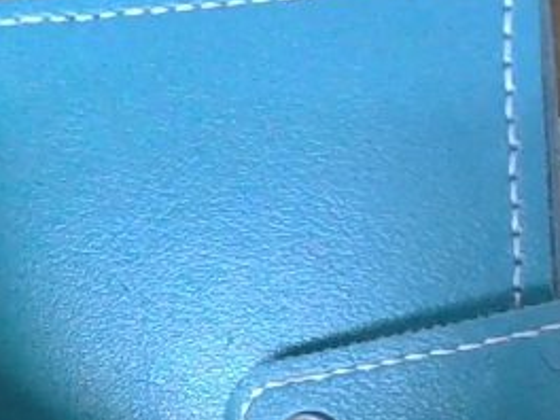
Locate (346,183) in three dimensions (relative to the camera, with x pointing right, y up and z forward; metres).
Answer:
(0.007, 0.003, 0.090)

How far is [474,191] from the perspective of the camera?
0.085 meters

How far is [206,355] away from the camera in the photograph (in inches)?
3.79

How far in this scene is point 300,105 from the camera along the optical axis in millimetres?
92

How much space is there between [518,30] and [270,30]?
0.088 feet

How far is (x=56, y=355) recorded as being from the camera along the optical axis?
104 millimetres

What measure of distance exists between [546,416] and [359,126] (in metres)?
0.036

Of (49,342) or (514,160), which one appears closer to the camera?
(514,160)

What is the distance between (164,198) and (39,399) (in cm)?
2.9

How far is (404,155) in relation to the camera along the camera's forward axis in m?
0.088

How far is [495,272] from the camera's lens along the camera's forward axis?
8.4 cm

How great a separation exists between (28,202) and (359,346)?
0.145 feet

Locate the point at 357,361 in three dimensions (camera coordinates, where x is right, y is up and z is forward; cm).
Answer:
(0.8, -1.6, 8.5)

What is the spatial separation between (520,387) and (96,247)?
0.052 meters

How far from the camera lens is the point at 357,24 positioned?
90mm

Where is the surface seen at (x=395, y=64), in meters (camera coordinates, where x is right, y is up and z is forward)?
(0.012, 0.015, 0.089)

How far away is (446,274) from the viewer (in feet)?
0.281

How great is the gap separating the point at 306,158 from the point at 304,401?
26mm

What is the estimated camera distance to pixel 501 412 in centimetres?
7.9
